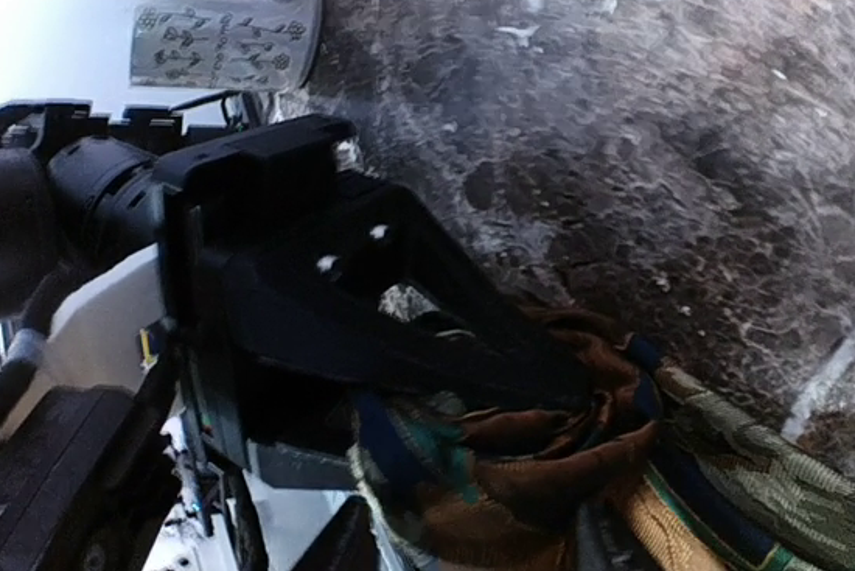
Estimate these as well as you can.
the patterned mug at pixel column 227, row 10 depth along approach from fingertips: 0.241 m
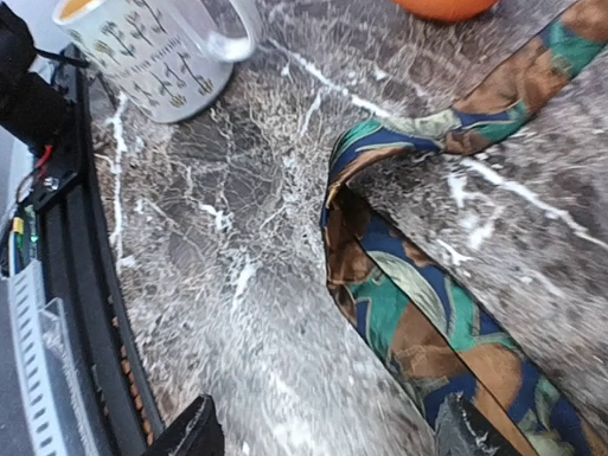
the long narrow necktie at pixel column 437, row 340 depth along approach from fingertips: 0.062 m
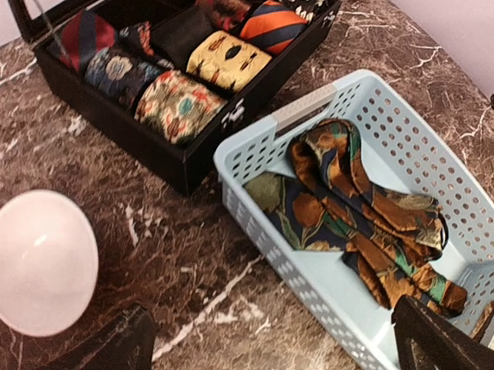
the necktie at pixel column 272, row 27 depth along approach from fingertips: 0.298 m
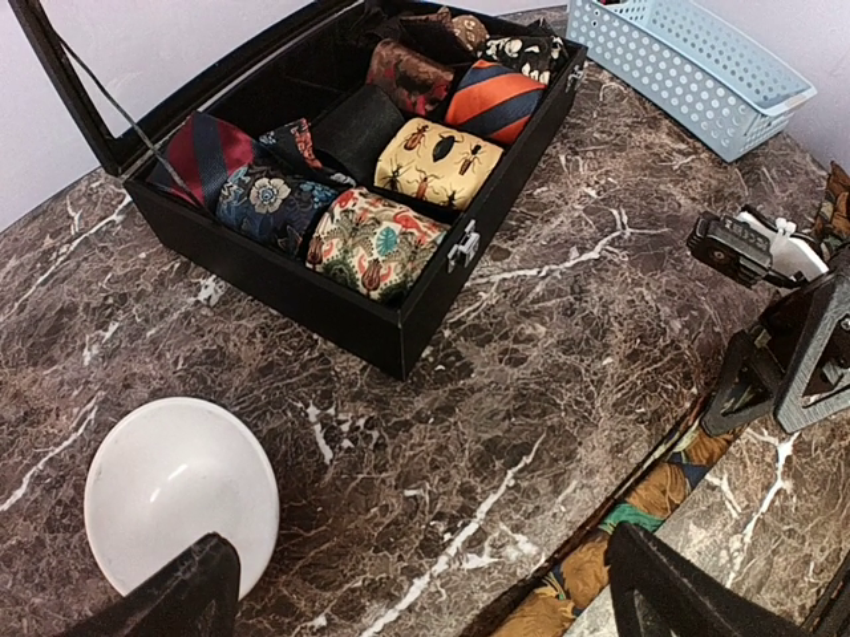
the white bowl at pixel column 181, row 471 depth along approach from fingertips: 0.116 m
